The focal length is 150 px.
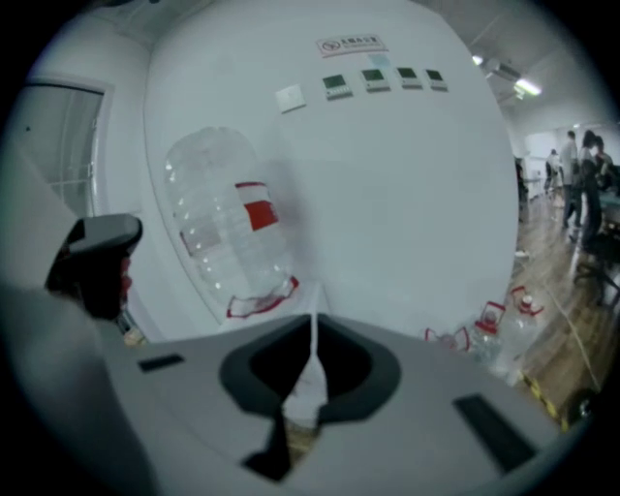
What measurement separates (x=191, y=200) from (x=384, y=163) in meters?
0.501

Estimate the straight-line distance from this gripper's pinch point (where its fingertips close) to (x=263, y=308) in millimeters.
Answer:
291

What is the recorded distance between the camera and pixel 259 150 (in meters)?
0.418

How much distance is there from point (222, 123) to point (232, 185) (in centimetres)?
41.0

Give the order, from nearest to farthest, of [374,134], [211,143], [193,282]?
[211,143], [374,134], [193,282]

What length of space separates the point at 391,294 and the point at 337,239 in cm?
29.2

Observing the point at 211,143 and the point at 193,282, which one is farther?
the point at 193,282

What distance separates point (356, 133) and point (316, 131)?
0.395 feet

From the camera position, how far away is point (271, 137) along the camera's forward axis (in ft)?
1.317

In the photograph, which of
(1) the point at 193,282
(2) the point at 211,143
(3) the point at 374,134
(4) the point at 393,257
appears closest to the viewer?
(2) the point at 211,143

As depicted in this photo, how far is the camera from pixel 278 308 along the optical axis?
360mm

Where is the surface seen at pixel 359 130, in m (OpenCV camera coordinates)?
(0.142, -0.345, 0.364)

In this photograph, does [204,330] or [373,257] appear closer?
[373,257]

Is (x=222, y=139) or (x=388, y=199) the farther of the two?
(x=388, y=199)

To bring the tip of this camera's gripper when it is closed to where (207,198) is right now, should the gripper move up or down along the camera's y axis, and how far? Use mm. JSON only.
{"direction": "up", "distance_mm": 142}

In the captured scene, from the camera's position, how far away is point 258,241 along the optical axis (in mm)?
292

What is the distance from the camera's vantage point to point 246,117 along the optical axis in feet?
1.268

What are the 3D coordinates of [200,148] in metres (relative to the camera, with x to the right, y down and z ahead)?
(-0.221, -0.189, 0.214)

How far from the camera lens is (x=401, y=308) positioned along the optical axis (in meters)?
0.495

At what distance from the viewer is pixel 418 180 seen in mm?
378

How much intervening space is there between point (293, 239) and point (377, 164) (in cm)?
35.6

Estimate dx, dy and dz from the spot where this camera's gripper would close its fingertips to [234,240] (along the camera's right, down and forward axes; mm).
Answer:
(-145, -61, 161)

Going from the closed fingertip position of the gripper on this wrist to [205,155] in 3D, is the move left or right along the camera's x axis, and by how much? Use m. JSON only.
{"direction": "left", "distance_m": 0.200}

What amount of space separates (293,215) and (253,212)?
0.197 meters

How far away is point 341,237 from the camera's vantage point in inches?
18.13

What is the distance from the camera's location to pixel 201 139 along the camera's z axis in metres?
0.211

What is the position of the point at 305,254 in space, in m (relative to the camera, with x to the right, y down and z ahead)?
(-0.024, 0.032, 0.490)
